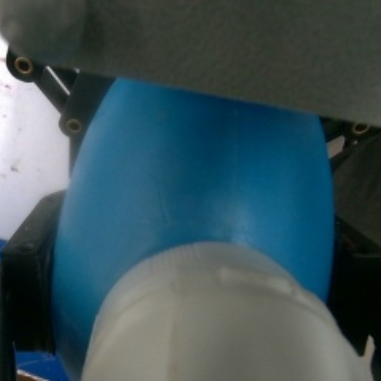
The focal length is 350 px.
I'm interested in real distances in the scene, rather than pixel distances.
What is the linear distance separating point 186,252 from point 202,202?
11 mm

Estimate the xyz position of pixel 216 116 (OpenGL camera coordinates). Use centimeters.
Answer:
(0.5, 1.5, -7.0)

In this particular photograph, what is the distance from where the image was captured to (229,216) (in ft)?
0.22

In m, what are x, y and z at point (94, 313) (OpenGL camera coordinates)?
(-0.019, -0.025, -0.067)

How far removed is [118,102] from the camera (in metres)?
0.07

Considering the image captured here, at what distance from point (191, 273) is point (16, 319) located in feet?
0.15

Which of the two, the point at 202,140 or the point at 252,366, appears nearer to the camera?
the point at 252,366

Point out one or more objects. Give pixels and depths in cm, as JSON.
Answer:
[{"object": "white cap", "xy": [216, 316], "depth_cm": 4.9}]

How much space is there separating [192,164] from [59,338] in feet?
0.16

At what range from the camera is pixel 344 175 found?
513 mm

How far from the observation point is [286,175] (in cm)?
7.3

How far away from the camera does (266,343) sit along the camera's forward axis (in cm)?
4.7

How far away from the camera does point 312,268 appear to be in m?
0.07

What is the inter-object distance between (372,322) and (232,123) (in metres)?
0.05

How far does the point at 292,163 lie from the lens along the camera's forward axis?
7.4 cm

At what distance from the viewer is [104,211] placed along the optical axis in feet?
0.23

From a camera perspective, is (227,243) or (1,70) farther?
(1,70)

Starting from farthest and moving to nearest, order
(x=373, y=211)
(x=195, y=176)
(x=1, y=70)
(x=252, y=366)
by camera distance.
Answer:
(x=373, y=211), (x=1, y=70), (x=195, y=176), (x=252, y=366)
